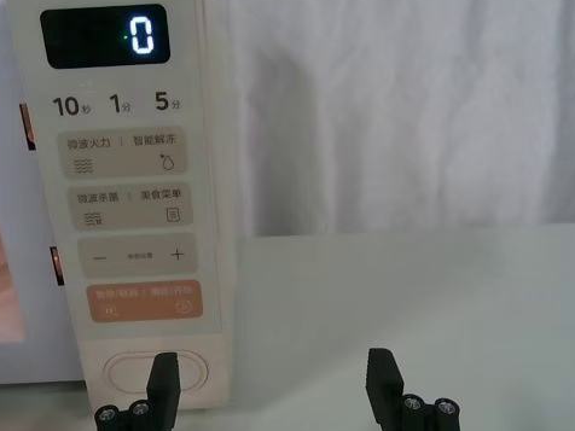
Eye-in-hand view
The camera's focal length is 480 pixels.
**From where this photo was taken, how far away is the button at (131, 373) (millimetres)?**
260 millimetres.

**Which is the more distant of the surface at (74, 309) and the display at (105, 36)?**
The surface at (74, 309).

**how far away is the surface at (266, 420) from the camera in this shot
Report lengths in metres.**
0.284 metres.

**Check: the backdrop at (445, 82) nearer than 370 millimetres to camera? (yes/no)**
No.

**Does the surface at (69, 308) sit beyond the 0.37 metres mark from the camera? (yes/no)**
No.

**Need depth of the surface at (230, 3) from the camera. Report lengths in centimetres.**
50.8 centimetres.

